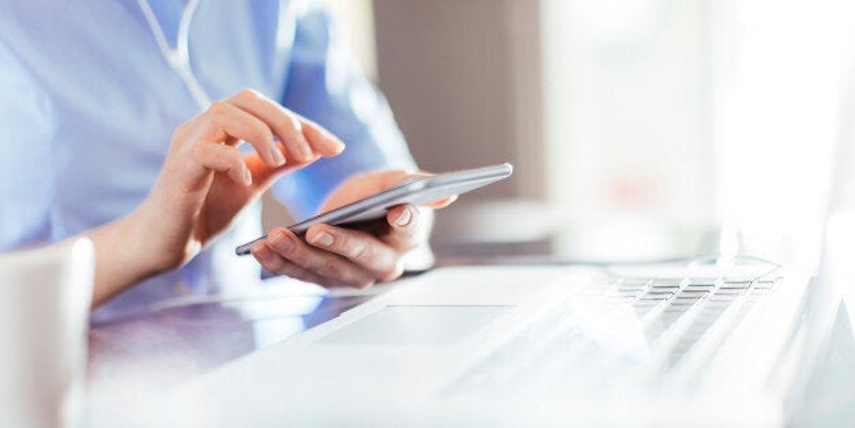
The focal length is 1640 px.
How much distance separates the camera from the laptop trackpad?
[a] 133cm
[b] 82cm
[b]
What's your best estimate of how long the smartphone is?
[a] 28cm
[b] 16cm
[c] 91cm
[d] 51cm
[b]
For this image, determine the depth of the laptop keyboard.
[a] 127cm
[b] 76cm
[c] 45cm
[b]
Give me the depth of the smartphone.
[a] 156cm
[b] 87cm
[c] 49cm
[b]
